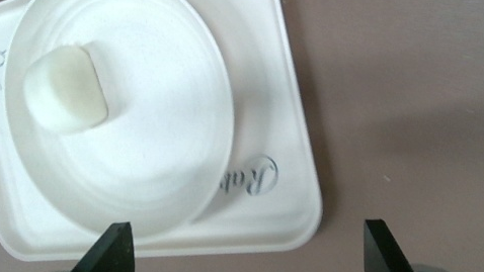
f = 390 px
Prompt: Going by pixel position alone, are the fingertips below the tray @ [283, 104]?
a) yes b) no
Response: a) yes

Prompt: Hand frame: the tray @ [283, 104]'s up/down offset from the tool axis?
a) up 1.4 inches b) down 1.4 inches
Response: a) up 1.4 inches

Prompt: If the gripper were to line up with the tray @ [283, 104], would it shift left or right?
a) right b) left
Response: a) right

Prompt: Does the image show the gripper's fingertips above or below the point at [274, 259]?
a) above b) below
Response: a) above

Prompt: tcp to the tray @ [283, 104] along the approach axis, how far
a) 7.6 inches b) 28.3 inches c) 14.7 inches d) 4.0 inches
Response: d) 4.0 inches

